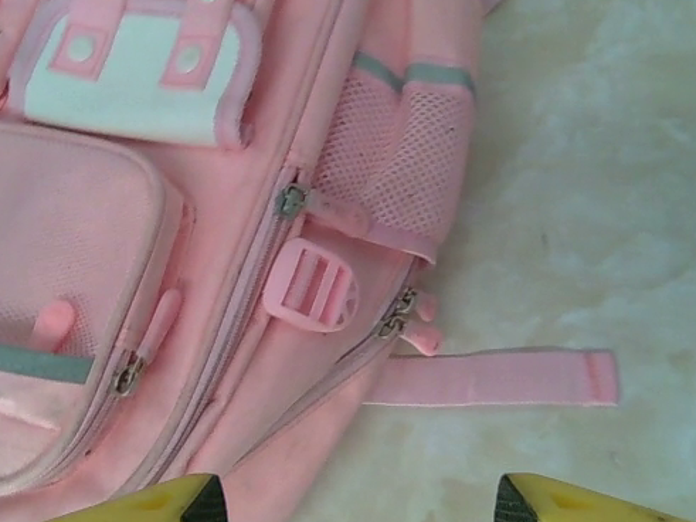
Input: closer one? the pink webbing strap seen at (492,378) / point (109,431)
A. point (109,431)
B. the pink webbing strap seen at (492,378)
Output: A
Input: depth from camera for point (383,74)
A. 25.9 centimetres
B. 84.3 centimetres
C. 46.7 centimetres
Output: A
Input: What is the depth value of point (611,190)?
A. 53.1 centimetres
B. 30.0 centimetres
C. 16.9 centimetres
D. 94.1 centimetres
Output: B
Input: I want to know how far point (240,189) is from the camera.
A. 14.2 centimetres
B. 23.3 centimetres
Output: B
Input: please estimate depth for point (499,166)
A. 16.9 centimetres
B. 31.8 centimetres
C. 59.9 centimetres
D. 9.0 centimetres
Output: B
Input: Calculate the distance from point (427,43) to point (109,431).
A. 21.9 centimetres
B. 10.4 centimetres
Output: A
